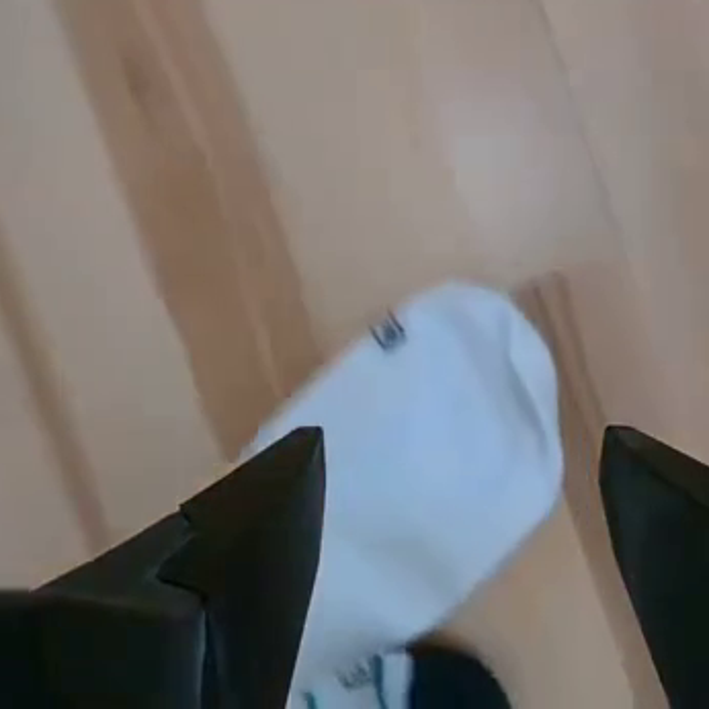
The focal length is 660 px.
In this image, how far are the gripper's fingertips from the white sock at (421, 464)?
Looks like 84 mm.
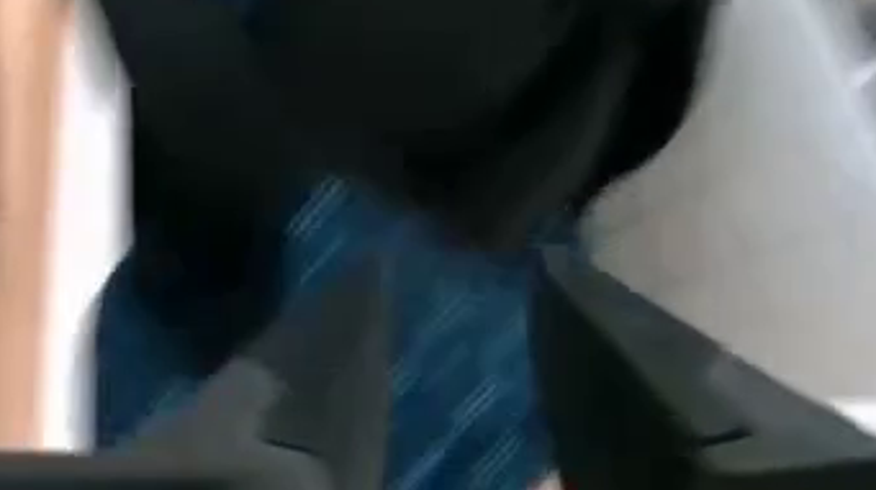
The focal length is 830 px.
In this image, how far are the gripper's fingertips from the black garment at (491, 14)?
Looks like 137 mm.
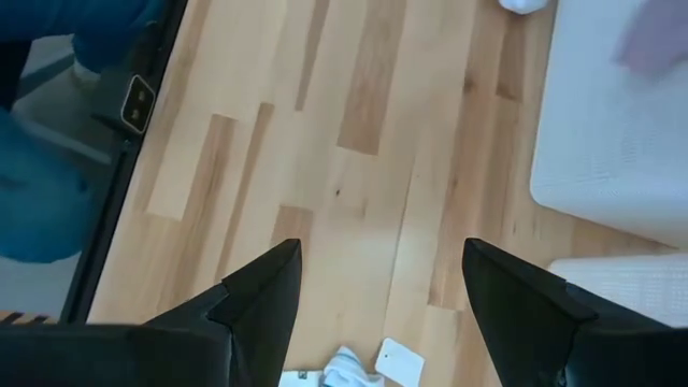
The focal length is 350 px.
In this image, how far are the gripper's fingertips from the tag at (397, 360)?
Looks like 301 mm.
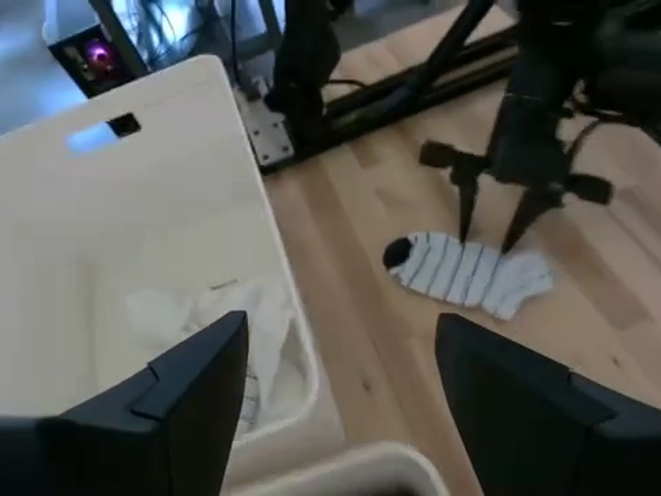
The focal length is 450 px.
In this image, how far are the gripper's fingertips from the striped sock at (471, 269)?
Looks like 416 mm.
